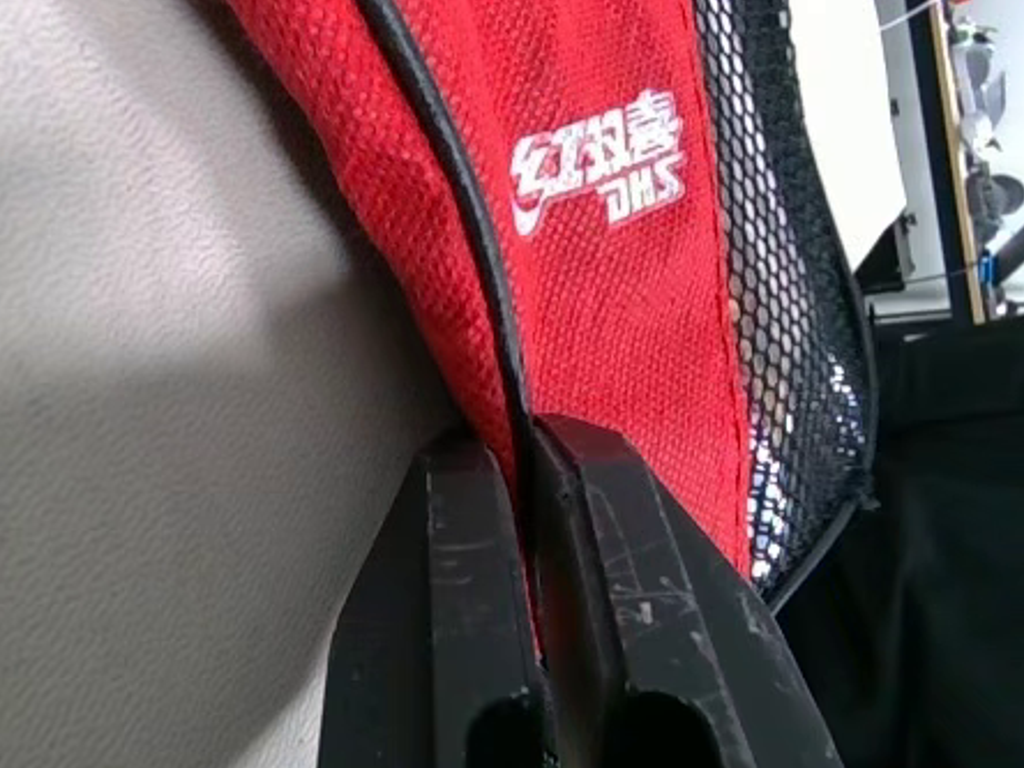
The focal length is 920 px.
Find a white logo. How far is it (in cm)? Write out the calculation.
Location: (621, 151)
Edges: (579, 123), (617, 222)
Span in the image = √((617 − 579)² + (222 − 123)²) = 106 px
Actual span ≈ 1.5 cm
Distance from the camera = focal length × actual span / span in the image = 920 × 1.5 / 106 = 13.0 cm
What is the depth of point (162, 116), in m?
0.081
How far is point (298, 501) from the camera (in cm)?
9.5
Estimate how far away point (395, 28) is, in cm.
7.9
